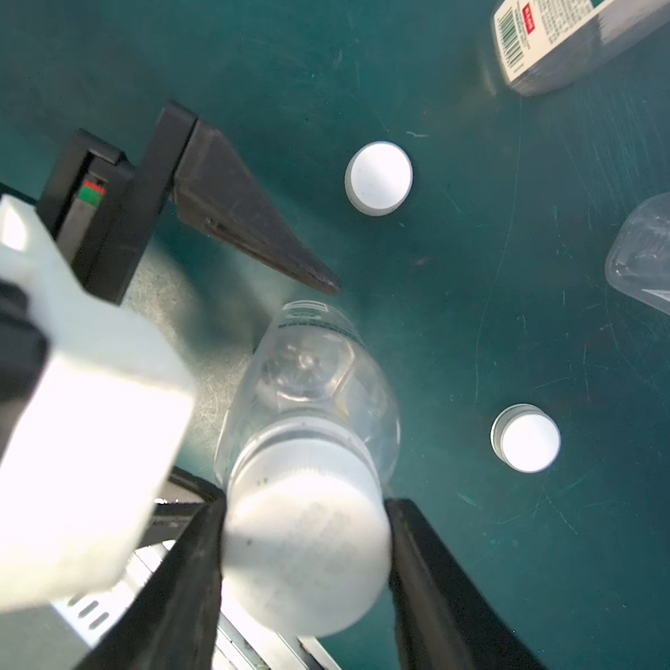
**Let's figure out how wide the large white cap seen at [305, 531] is.**
3.6 cm.

**Find the distance between the large white cap seen at [305, 531] and the camera.**
8.0 cm.

